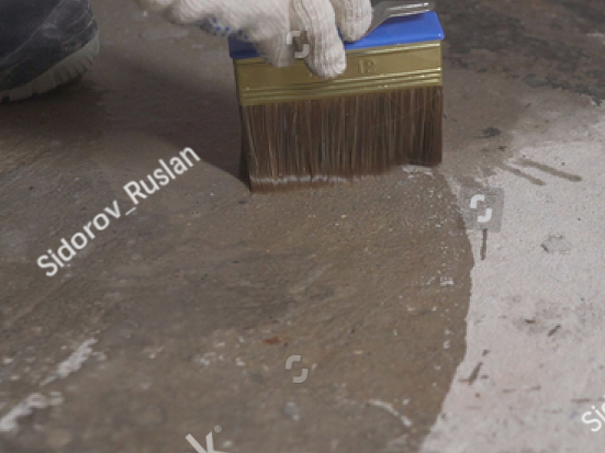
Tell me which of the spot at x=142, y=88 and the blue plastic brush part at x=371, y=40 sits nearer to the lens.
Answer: The blue plastic brush part at x=371, y=40
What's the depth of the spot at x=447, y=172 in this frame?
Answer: Approximately 34.8 inches
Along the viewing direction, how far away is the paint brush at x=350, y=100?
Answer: Approximately 33.0 inches
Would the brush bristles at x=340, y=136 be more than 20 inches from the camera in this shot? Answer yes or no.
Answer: Yes
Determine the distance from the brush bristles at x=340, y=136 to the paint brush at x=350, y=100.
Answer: Approximately 0.9 inches
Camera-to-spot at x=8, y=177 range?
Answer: Approximately 34.8 inches
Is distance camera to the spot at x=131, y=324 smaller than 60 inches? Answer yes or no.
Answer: Yes
